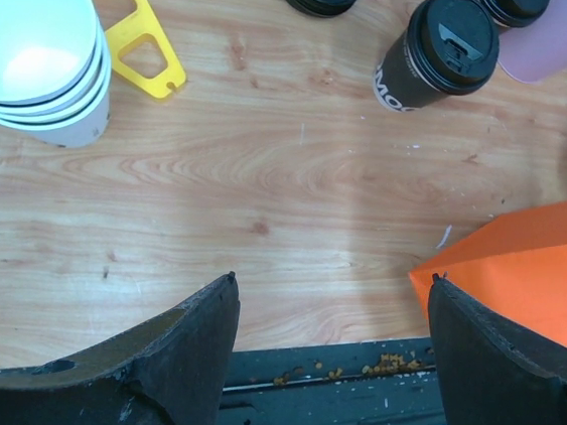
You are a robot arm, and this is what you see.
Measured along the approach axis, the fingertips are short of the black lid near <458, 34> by 0.288 m.
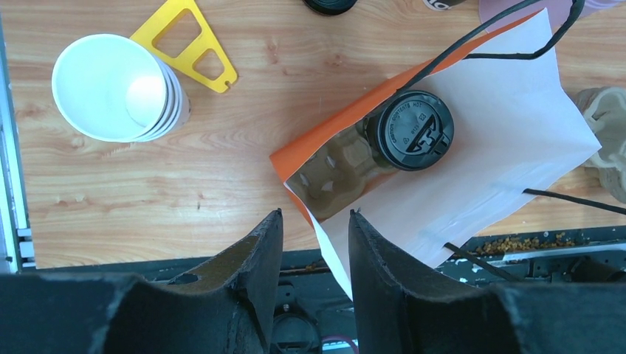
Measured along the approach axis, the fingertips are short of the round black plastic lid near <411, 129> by 0.180 m.
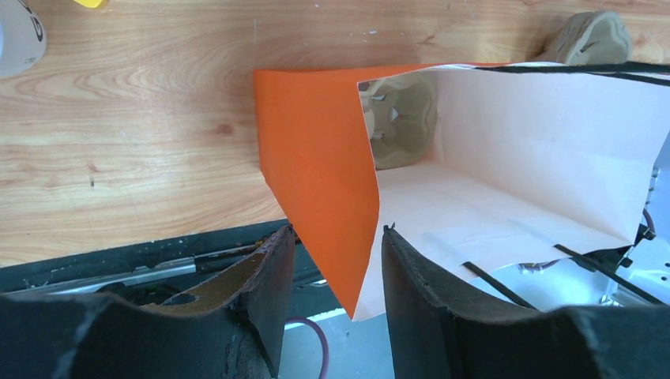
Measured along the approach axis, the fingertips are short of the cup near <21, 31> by 0.151 m.
